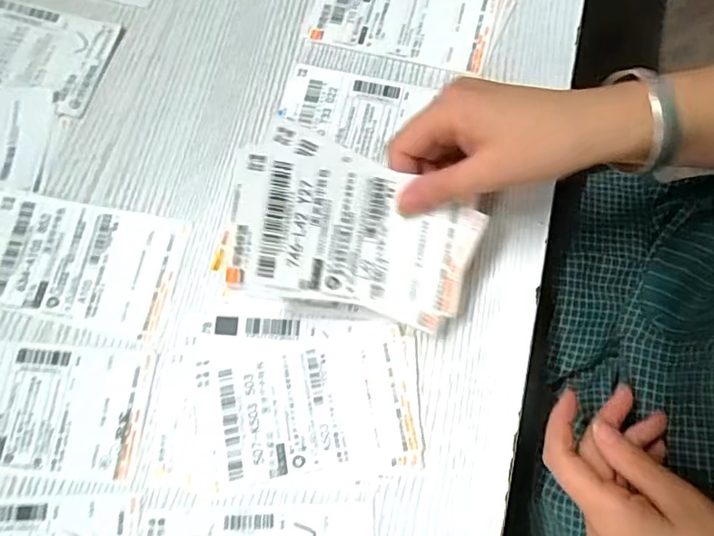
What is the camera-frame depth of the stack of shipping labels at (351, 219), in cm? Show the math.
Edge pixels: (232, 184), (473, 263)
True size parallel to the image plane ~ 14.0 cm
Size in the image = sqrt((473 - 232)**2 + (263 - 184)**2) = 254 px
Focal length ~ 540 px
Depth = focal length * true size / size in the image = 540 * 14.0 / 254 = 29.8 cm
